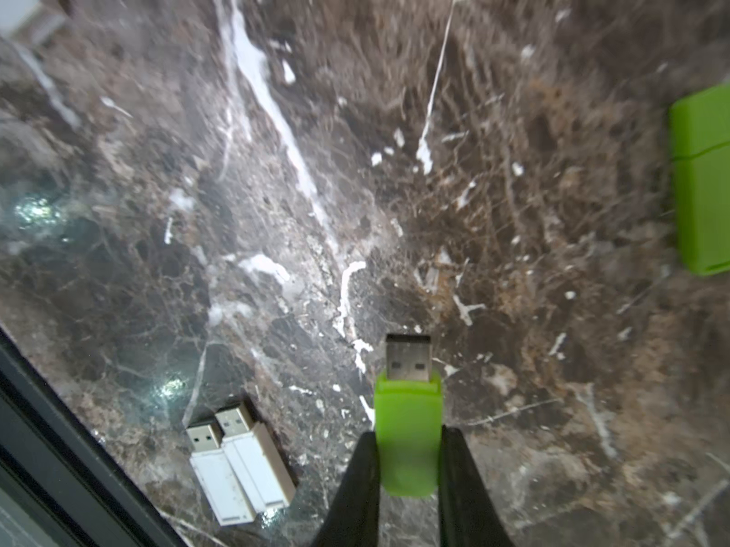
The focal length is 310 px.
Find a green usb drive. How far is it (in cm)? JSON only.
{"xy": [708, 116], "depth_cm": 9.8}
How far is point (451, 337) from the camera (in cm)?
12.9
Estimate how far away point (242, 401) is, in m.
0.140
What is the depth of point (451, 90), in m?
0.104
